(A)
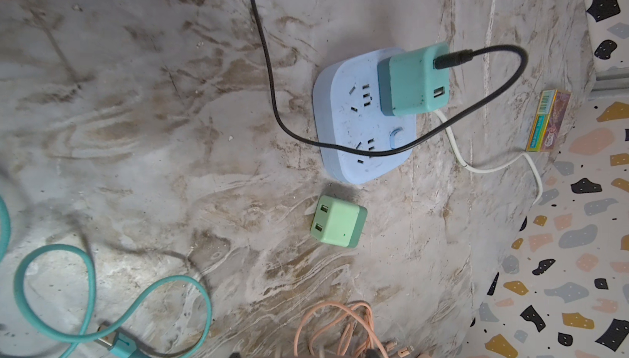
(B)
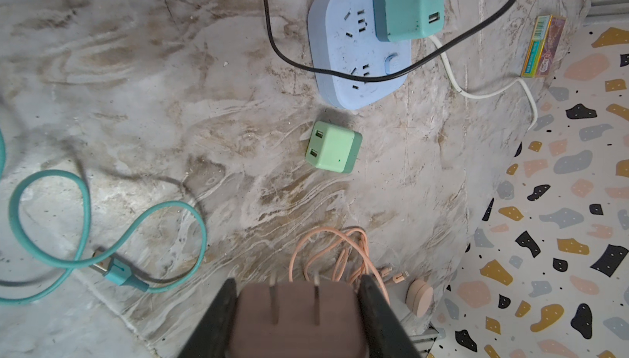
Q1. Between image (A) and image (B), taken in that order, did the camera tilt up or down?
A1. Down

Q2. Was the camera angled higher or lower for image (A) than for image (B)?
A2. Higher

